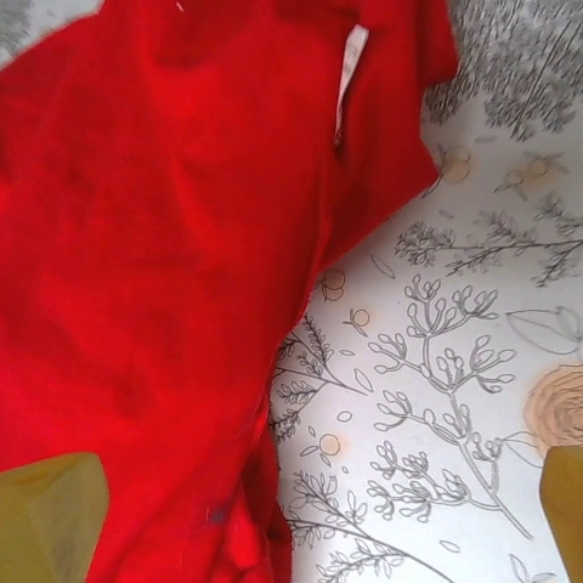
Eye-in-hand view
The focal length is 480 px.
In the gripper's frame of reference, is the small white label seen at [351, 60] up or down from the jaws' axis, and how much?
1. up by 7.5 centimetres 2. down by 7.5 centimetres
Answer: 1
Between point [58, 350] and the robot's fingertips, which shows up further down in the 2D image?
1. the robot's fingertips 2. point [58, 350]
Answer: 1
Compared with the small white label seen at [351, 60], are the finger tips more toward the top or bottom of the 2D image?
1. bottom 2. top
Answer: 1
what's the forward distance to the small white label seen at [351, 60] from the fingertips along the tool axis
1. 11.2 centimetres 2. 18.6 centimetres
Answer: 1
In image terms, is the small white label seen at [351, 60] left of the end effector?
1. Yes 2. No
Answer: 2
